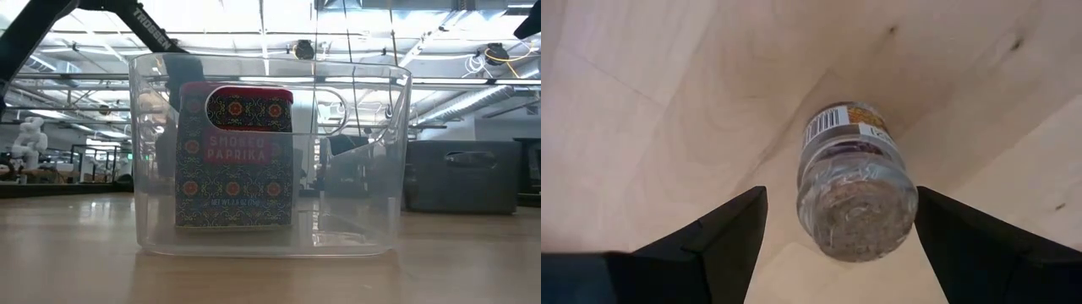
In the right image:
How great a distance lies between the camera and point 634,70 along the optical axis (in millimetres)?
114

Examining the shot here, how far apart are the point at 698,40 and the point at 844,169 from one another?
3.16 inches

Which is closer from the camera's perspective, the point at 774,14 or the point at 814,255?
the point at 774,14

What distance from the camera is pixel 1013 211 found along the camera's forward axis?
0.501ft

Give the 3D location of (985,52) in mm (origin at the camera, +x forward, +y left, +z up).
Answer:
(109, -69, 41)

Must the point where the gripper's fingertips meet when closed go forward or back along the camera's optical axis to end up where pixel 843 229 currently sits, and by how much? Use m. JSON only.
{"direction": "back", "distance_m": 0.030}

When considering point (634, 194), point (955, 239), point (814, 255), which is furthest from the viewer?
point (814, 255)

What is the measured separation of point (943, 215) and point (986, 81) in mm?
67

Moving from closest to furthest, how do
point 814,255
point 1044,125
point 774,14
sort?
point 774,14 → point 1044,125 → point 814,255

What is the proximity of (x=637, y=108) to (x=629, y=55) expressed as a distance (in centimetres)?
2.4

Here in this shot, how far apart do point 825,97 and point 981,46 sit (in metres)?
0.066

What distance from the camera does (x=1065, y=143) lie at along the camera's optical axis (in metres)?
0.130

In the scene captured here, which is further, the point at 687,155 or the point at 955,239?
the point at 687,155

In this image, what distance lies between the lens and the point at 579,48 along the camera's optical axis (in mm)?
110

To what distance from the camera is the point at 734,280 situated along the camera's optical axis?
76 mm

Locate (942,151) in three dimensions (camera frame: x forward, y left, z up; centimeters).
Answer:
(13.3, -6.3, 0.1)

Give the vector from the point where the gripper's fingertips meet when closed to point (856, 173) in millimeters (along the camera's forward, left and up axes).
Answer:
(-34, -2, 14)

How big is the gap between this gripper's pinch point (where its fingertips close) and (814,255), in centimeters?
7.8

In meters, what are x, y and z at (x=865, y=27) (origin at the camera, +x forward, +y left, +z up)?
(0.105, -0.020, 0.049)

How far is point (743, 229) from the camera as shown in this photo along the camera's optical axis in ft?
0.263

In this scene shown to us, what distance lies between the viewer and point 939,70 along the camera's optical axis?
0.113 m

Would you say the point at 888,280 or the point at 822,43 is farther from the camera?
the point at 888,280

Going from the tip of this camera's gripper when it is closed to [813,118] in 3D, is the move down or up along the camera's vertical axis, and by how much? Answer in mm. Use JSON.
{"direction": "up", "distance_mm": 35}

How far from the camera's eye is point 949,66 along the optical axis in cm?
11.2

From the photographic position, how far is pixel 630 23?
10.5 centimetres

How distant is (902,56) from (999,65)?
41 mm
